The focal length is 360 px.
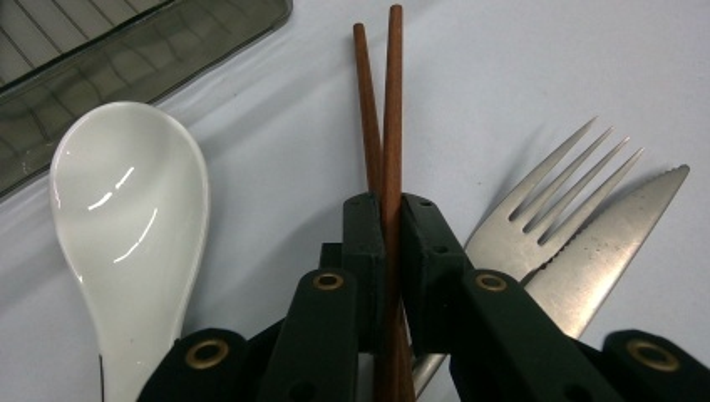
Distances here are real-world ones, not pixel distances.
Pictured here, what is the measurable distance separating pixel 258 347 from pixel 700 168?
166 millimetres

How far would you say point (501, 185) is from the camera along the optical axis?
0.412 feet

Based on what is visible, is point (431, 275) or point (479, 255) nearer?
point (431, 275)

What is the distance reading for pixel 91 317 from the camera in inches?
3.63

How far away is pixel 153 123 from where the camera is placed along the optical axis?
10.5 centimetres

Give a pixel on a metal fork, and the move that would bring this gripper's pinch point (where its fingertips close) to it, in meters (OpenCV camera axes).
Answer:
(556,180), offset (0.061, -0.014, 0.014)

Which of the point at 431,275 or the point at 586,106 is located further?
the point at 586,106

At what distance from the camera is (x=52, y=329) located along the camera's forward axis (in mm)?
101

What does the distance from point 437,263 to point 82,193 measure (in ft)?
0.32

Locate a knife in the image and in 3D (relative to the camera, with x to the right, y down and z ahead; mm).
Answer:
(623,226), at (90, 9, 119)

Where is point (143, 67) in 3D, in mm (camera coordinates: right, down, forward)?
(-66, -42, 113)

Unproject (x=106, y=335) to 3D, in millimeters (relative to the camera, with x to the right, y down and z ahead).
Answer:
(-62, 34, 90)

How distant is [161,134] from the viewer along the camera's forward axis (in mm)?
105

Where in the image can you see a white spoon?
[129,226]

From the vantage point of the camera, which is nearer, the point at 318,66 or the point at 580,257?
the point at 580,257

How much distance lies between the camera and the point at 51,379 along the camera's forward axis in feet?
0.32

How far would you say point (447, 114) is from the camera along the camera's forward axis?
0.13 metres

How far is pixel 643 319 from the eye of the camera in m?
0.11

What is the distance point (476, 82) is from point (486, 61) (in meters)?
0.01

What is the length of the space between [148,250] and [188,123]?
0.05m
